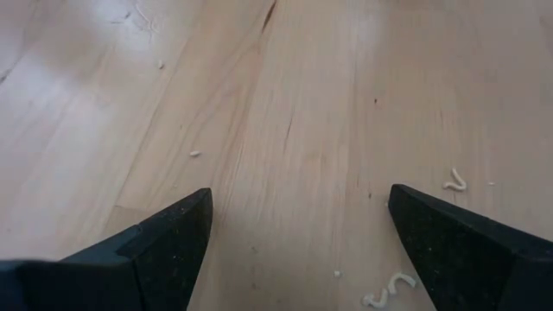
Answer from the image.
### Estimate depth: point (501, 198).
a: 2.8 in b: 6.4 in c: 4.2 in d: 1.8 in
c

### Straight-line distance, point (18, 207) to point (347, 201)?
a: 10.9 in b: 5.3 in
b

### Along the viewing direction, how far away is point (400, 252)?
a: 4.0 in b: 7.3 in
a

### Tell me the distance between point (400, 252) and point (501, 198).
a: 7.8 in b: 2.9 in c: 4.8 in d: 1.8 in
d

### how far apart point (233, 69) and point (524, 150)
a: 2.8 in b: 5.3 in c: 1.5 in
b

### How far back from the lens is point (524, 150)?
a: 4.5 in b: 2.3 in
a

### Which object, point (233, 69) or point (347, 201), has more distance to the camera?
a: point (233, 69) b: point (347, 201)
a

